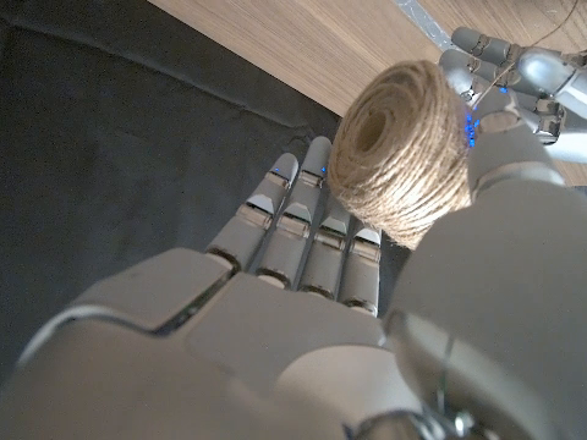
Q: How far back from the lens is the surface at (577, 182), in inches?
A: 22.2 inches
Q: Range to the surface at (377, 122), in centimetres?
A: 10.7 centimetres
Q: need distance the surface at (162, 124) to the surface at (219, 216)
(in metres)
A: 0.149 metres
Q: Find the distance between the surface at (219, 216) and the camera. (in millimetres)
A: 469 millimetres
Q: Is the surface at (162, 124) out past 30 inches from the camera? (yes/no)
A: no
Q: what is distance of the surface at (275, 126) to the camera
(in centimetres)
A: 51.1 centimetres
